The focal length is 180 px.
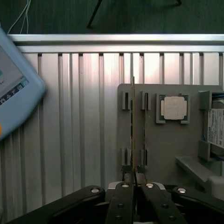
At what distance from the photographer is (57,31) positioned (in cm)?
118.9

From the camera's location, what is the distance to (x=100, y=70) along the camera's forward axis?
366 millimetres

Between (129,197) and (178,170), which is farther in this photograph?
(178,170)

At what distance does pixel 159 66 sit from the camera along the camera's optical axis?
1.182ft

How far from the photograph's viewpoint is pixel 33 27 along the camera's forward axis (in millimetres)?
1199

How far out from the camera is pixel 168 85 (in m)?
0.35

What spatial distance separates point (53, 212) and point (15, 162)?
0.34 metres

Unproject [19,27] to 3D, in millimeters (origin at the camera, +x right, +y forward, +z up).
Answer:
(-591, 1206, 542)

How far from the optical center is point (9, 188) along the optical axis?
373mm

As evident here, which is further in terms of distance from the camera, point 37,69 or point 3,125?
point 37,69

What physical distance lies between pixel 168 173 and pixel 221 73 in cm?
22.9

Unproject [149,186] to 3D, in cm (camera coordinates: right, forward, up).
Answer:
(2.2, 10.8, -4.4)

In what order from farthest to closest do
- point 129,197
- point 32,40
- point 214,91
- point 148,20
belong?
point 148,20 → point 32,40 → point 214,91 → point 129,197

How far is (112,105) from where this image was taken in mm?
362

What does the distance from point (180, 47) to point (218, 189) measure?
0.865 ft

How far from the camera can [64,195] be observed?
369mm

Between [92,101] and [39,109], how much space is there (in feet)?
0.35

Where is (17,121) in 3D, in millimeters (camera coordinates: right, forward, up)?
(-167, 334, -17)

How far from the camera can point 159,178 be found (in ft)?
1.15

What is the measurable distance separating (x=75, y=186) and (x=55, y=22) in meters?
1.13

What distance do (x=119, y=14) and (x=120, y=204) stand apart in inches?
50.06

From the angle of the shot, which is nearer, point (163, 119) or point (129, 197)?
point (129, 197)

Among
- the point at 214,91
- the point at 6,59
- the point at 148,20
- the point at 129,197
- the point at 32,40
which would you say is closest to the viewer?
the point at 129,197
